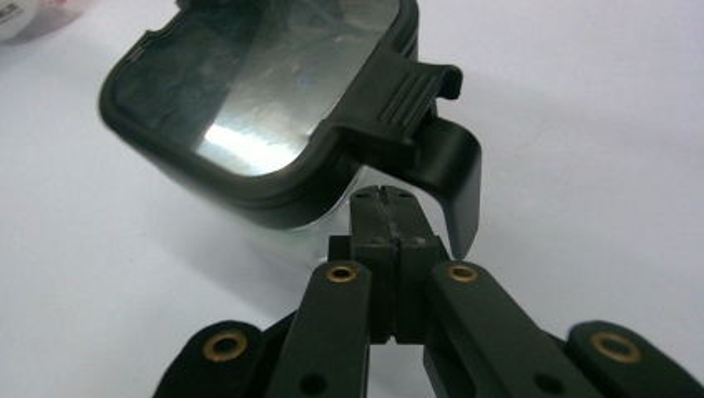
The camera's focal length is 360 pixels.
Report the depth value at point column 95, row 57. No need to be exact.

Approx. 252 millimeters

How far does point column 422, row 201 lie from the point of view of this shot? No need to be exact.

Approx. 164 millimeters

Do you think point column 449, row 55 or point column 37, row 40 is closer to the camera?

Point column 449, row 55

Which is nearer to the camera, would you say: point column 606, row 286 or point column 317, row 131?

Point column 317, row 131

